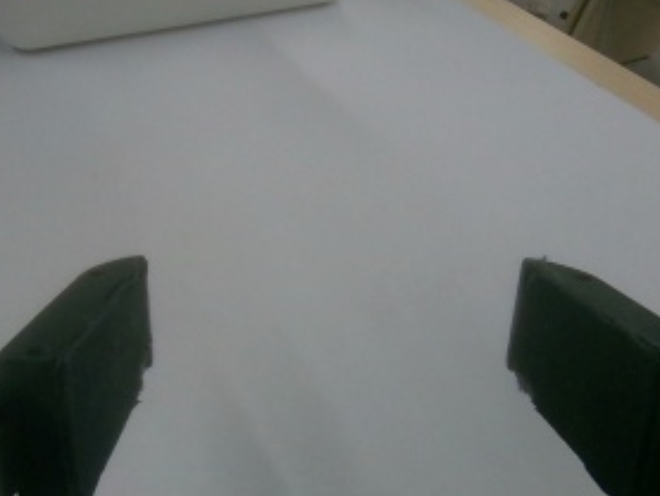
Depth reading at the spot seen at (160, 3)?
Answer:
34.6 cm
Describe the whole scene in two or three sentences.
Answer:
Two dark gripper fingers stand apart at the lower left and lower right, with nothing between them. Below them is a plain, pale surface that is mostly empty. A light-coloured object with a rounded corner is partly visible at the top left, and a light wooden edge runs across the top right corner.
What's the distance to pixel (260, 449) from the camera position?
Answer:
18.2 cm
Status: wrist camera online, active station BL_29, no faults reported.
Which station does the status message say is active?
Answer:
The active station is BL_29.
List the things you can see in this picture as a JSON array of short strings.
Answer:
["left dark gripper finger", "right dark gripper finger", "pale flat surface", "light object with a rounded corner", "light wooden edge", "dim background clutter"]
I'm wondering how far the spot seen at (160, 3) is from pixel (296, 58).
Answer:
10.0 cm
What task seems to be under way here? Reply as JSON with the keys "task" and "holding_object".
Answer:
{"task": "unclear", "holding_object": false}
